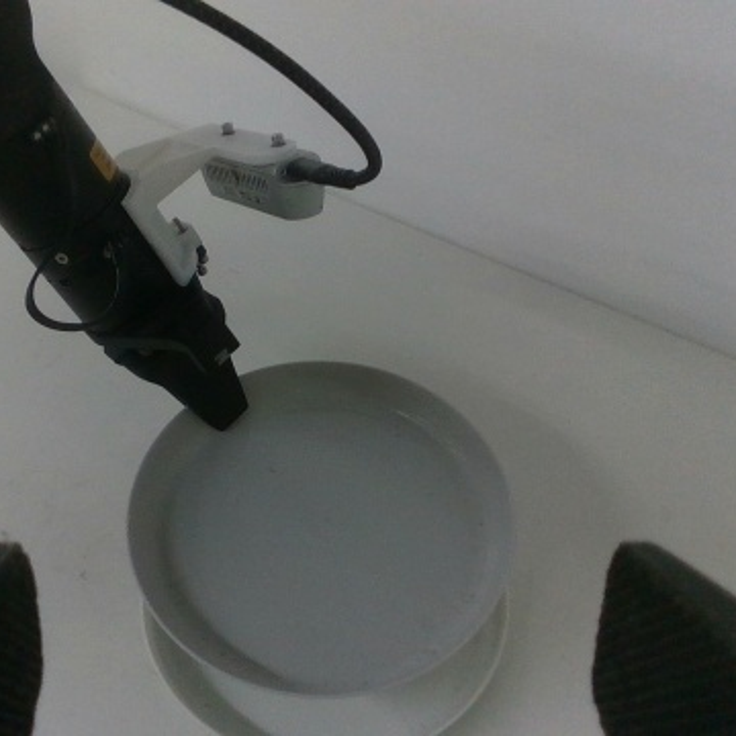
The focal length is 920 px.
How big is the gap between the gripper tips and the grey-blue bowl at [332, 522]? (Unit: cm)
39.6 centimeters

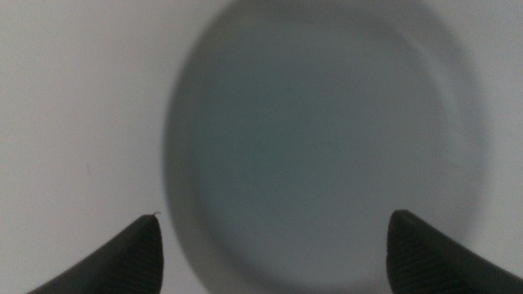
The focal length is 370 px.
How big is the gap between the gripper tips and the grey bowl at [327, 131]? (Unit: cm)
10.7 centimeters

